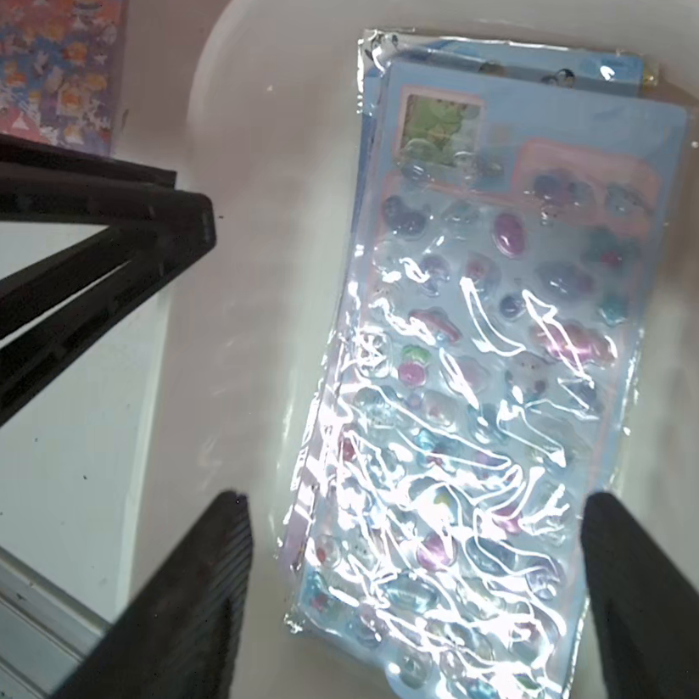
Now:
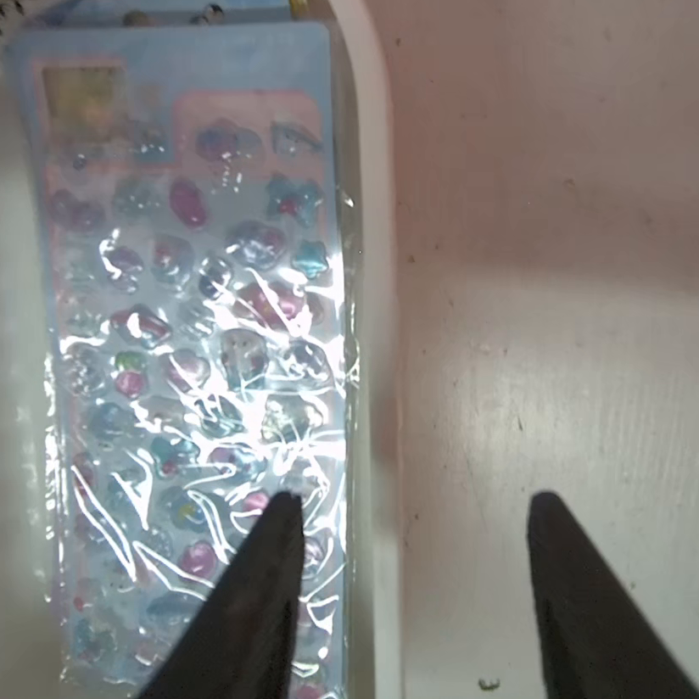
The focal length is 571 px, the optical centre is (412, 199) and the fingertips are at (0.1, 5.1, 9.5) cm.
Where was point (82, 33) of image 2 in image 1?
[453, 72]
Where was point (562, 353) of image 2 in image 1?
out of view
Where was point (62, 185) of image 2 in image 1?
[397, 192]
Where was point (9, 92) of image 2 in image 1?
[364, 106]
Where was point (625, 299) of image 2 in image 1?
out of view
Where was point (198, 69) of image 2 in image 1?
[552, 122]
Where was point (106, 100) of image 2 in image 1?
[457, 131]
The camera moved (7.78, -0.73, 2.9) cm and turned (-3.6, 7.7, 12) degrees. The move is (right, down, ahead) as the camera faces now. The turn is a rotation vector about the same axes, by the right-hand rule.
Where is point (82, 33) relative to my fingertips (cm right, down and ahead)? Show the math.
Same point in image 1: (453, 72)
Lens distortion: small
With the camera's turn undone = (453, 72) rotated by (3.6, -7.7, -12) degrees = (345, 36)
Shift in x = 345 - 82 = 263 px
Pixels from centre = 345 - 412 = -67 px
Depth = (focal length · move right - pixels from centre · move ahead) / shift = (571 · 7.78 - (-67) · 2.9) / 263 = (4442.38 - (-194.3)) / 263 = 4636.68 / 263 = 17.6 cm
Right of the camera ≈ -10.2 cm
Down from the camera ≈ -4.8 cm
Offset = (right, down, depth) - fingertips = (-10.2, -4.8, 17.6) - (0.1, 5.1, 9.5) = (-10.3, -9.9, 8.1) cm
Between the fingers? no
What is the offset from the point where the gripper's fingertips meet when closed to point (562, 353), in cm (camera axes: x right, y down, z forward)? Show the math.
Same point in image 1: out of view, so can't triangulate
Depth ≈ 17.3 cm
Right of the camera ≈ 4.6 cm
Down from the camera ≈ 4.3 cm
Offset = (right, down, depth) - fingertips = (4.6, 4.3, 17.3) - (0.1, 5.1, 9.5) = (4.5, -0.8, 7.8) cm
Between the fingers? no
